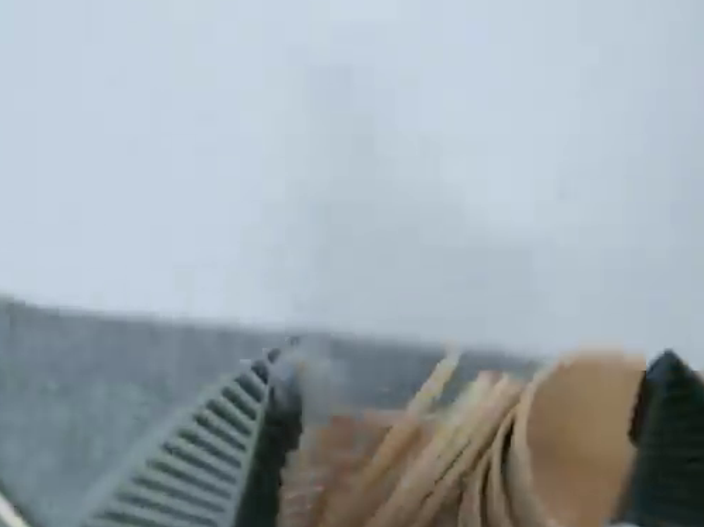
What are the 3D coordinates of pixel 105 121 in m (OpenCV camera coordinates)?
(-0.121, -0.070, 0.312)

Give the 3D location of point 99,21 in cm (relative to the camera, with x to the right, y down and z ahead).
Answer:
(-11.0, -10.6, 27.7)

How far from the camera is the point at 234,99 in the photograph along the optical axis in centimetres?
30.9

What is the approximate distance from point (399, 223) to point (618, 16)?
155 mm

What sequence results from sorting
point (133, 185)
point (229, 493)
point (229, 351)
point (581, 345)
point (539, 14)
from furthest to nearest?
point (581, 345)
point (229, 351)
point (133, 185)
point (539, 14)
point (229, 493)

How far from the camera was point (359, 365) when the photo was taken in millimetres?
427

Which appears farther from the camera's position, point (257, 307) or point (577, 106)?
point (257, 307)

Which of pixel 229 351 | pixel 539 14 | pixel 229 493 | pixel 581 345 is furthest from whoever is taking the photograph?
pixel 581 345

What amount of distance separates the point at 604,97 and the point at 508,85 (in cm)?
5.4

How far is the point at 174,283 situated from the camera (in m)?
0.394

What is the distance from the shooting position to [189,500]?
0.086m

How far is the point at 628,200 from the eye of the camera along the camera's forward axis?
0.380 m

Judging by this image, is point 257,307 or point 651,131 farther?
point 257,307

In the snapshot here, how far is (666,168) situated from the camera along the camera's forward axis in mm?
366

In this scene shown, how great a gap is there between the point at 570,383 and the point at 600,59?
0.187m

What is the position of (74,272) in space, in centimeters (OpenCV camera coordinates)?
(-16.6, 0.5, 38.1)

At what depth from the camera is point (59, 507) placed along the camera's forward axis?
0.320 m

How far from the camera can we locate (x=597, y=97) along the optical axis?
32.9 cm

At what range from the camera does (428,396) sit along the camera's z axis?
0.427 meters

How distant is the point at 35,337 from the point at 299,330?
16.1 centimetres

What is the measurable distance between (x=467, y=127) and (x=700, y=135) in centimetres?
13.3

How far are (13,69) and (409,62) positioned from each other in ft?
0.600

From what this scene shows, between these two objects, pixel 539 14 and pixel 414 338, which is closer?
pixel 539 14
